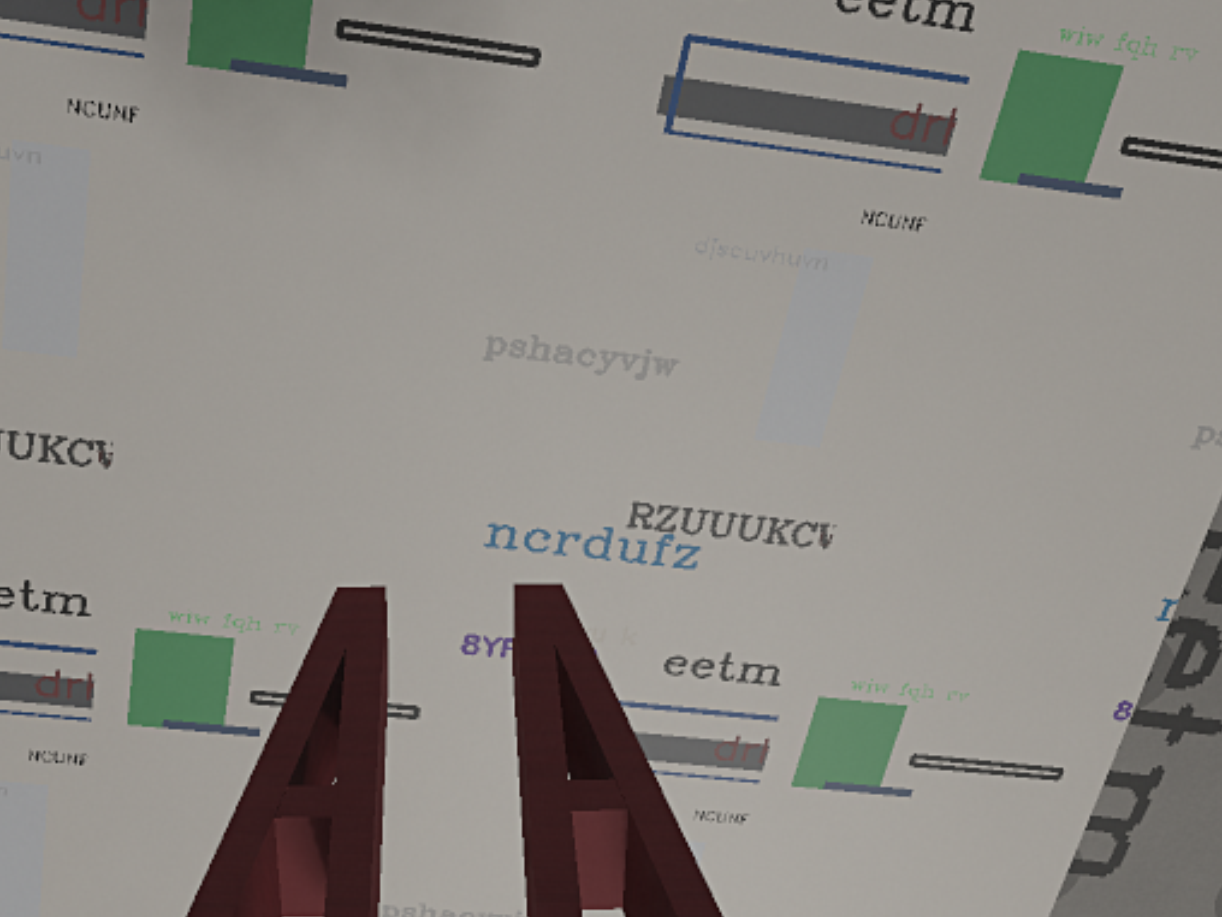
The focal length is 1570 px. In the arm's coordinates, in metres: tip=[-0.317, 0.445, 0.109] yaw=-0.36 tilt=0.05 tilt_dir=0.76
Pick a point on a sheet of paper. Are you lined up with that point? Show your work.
Sheet of paper: pixel (467, 225)
Spot straight below the gripper: (440, 388)
Offset right in the image ≈ 0.003 m
Offset up in the image ≈ 0.024 m
Image right, in the arm's axes = (cos(yaw), sin(yaw)) = (cos(-0.36), sin(-0.36)) = (0.936, -0.352)
Image up, in the arm's axes = (-sin(yaw), cos(yaw)) = (0.352, 0.936)
Move = offset right * image right + offset up * image up = 0.003 * (0.936, -0.352) + 0.024 * (0.352, 0.936) = (0.011, 0.021) m
Target = tip + move = (-0.317, 0.445) + (0.011, 0.021) = (-0.306, 0.466) m
Distance to move = sqrt(0.011^2 + 0.021^2) = 0.024 m
Lined up (within 0.02 m)? 0.024 >= 0.02, so no
